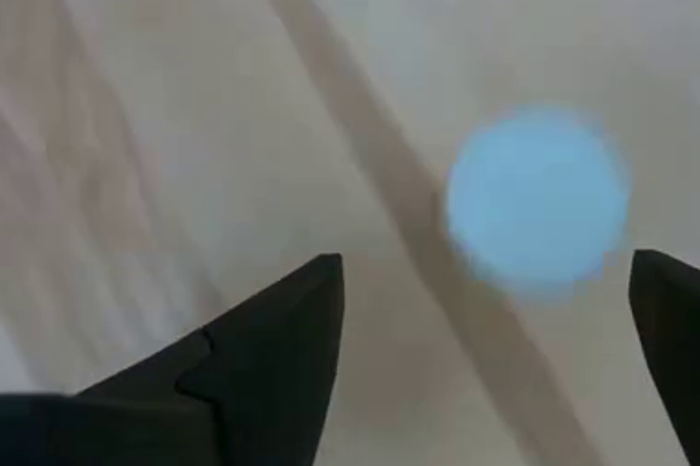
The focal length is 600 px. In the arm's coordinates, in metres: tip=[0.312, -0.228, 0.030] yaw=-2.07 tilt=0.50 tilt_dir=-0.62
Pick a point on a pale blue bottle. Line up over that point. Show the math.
Pale blue bottle: at (537, 200)
Going straight down, the gripper lands at: (487, 281)
Gap right in the picture: about 0.004 m
Gap up in the picture: about 0.012 m
Picture right, in the arm's axes = (cos(yaw), sin(yaw)) = (cos(-2.07), sin(-2.07)) = (-0.479, -0.878)
Picture up, in the arm's axes = (-sin(yaw), cos(yaw)) = (0.878, -0.479)
Move = gap right * picture right + gap up * picture up = 0.004 * (-0.479, -0.878) + 0.012 * (0.878, -0.479) = (0.009, -0.009) m
Goal = tip + move = (0.312, -0.228) + (0.009, -0.009) = (0.321, -0.237) m
Length of the move = sqrt(0.009^2 + (-0.009)^2) = 0.013 m
Lined up before the move (within 0.02 m)? 0.013 < 0.02, so yes
